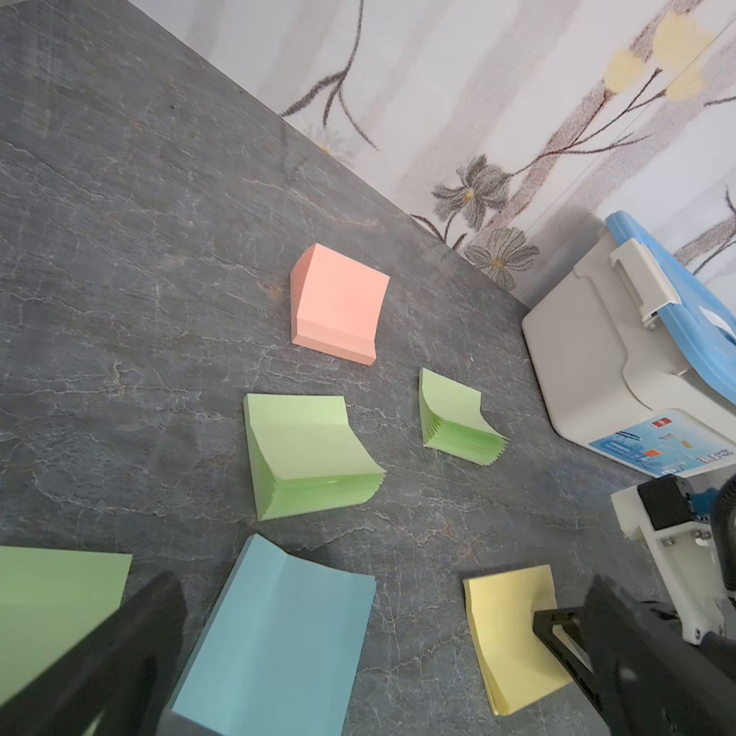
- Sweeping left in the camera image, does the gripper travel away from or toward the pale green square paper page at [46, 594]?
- Toward
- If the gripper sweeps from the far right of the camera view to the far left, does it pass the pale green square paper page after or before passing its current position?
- After
